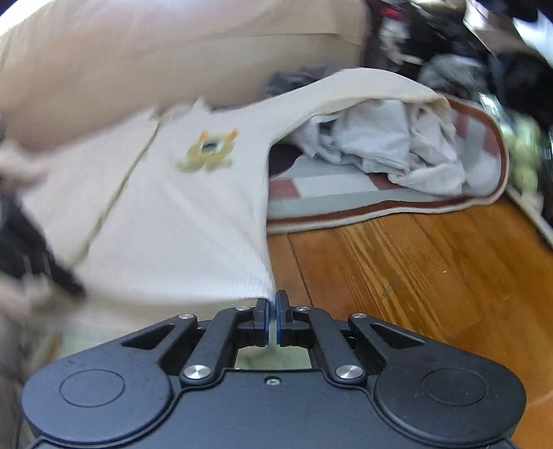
- From the camera, how far is pixel (291, 223)? A rough figure will do.
- 34 centimetres
- From the camera, how far is the wooden floor at pixel (414, 269)? A rough figure will do.
- 29 centimetres
- From the camera, how far is the striped rug at pixel (345, 200)? A rough figure will do.
- 38 centimetres
- From the camera, how far is pixel (436, 217)? A rough figure will do.
- 37 centimetres
- From the camera, how far is pixel (304, 284)? A rough figure will do.
- 28 centimetres
- From the camera, how far is pixel (425, 242)? A rough figure will do.
- 33 centimetres
- Tell me how far into the scene pixel (186, 346) sits, measured from the camera. A rough figure will do.
- 7 centimetres
